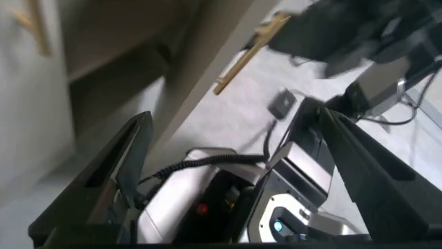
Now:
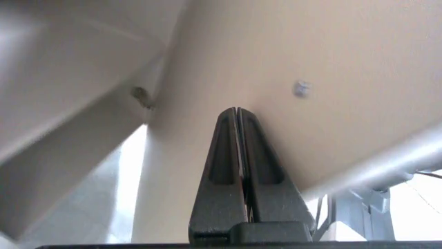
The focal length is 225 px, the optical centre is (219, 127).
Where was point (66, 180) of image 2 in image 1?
[110, 107]
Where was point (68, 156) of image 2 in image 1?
[111, 91]
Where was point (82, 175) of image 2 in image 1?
[121, 106]
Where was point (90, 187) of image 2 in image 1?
[122, 120]
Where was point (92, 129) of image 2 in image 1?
[129, 73]
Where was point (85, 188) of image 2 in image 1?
[119, 120]
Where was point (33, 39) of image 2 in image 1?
out of view
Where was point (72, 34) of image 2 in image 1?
out of view
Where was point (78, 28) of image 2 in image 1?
out of view
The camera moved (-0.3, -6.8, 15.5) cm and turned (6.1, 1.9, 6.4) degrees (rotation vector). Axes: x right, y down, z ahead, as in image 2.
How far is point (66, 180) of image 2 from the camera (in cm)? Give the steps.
Match in image 1: (110, 107)
Lens distortion: small
With the camera's turn undone = (110, 107) rotated by (-6.1, -1.9, -6.4) degrees = (101, 144)
Parallax in y = 144 − 180 = -36 px
Pixels from centre = 144 − 127 = 17 px
Depth = (focal length × move down − pixels from centre × move ahead) / parallax = (225 × (-6.8) − 17 × 15.5) / (-36) = (-1530 − 263.5) / (-36) = -1793.5 / (-36) = 49.8 cm
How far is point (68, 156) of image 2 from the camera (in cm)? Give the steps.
Match in image 1: (111, 91)
Lens distortion: small
With the camera's turn undone = (111, 91) rotated by (-6.1, -1.9, -6.4) degrees = (101, 128)
Parallax in x = 101 − 68 = 33 px
Pixels from centre = 101 − 219 = -118 px
Depth = (focal length × move right − pixels from centre × move ahead) / parallax = (225 × (-0.3) − (-118) × 15.5) / 33 = (-67.5 − (-1829)) / 33 = 1761.5 / 33 = 53.4 cm
